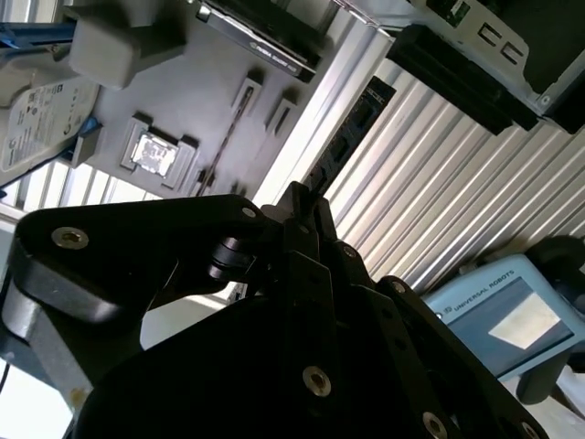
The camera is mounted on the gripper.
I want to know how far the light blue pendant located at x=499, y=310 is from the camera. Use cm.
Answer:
44.0 cm.
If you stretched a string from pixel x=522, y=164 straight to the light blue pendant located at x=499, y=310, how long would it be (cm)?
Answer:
18.1 cm.
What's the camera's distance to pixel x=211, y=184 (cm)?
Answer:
37.2 cm.
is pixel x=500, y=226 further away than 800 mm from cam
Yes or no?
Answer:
No.
